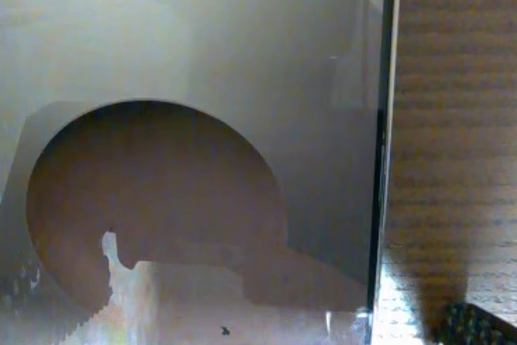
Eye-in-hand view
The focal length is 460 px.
The phone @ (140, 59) sits 2.8 inches from the camera.
The TCP must translate sideways to align with the phone, by 0.5 inches to the left.
